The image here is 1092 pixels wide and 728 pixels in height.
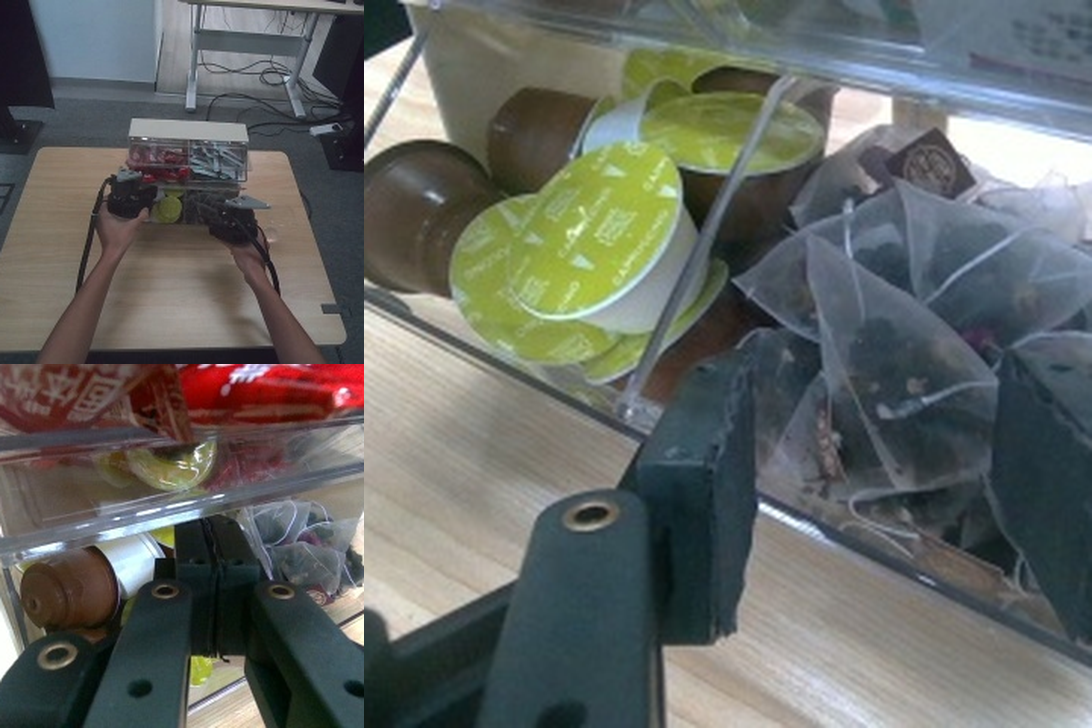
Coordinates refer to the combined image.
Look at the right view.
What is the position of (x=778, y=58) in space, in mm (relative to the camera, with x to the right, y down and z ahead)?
(11, -62, 134)

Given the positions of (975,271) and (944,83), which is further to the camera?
(975,271)

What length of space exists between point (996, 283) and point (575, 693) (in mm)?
137

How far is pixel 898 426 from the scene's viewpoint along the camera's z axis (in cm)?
14.4

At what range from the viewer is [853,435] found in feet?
0.491

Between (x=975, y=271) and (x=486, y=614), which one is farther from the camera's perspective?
(x=975, y=271)

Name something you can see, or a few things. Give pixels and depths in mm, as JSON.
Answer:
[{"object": "tea bags", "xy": [908, 346], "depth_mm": 148}]

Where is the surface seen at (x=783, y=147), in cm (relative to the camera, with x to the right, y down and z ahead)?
(1.6, -6.0, 18.3)

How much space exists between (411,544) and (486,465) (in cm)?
3.4

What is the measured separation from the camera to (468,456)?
0.256m

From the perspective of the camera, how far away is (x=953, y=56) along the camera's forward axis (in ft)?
0.367

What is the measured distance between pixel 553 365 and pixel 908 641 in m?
0.133

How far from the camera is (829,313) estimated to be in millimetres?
157

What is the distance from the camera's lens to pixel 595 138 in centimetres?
21.3

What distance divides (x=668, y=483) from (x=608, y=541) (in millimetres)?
10

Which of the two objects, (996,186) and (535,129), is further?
(535,129)

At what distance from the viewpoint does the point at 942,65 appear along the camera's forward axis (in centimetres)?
11.6

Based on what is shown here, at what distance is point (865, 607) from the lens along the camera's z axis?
0.188 m
